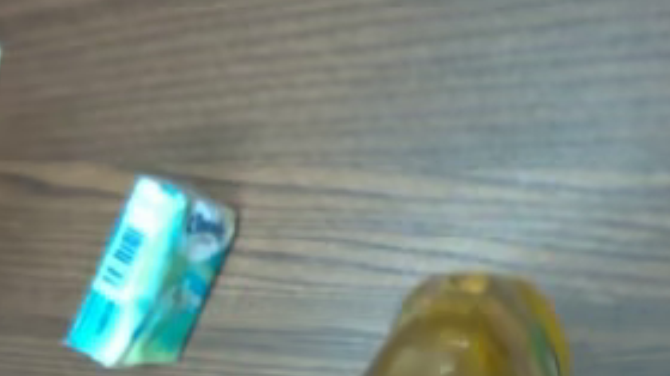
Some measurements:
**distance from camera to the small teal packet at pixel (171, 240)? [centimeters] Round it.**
30 centimeters

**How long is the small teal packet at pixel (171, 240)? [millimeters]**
75 millimeters

